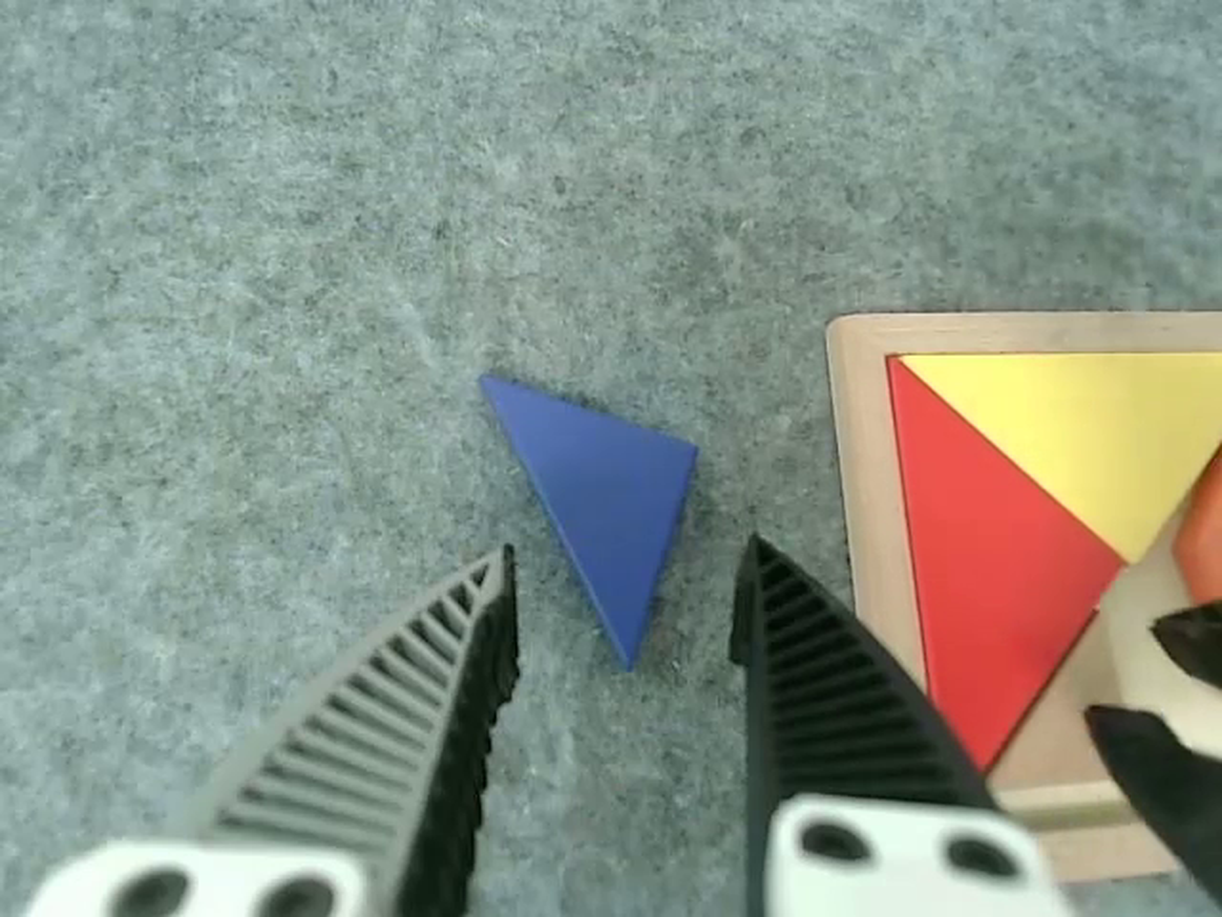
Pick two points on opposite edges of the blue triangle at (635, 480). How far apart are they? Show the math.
Actual size ≈ 3.3 cm
Edge pixels: (553, 523), (696, 449)
Size in the image = √((696 − 553)² + (523 − 449)²) = 161 px
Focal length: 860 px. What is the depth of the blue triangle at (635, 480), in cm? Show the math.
Depth = focal length × actual size / size in the image = 860 × 3.3 / 161 = 17.6 cm
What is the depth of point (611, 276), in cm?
19.7
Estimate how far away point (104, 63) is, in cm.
19.1
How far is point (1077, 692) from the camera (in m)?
0.187
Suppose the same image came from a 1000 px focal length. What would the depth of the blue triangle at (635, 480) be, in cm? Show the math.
Depth = focal length × actual size / size in the image = 1000 × 3.3 / 161 = 20.5 cm
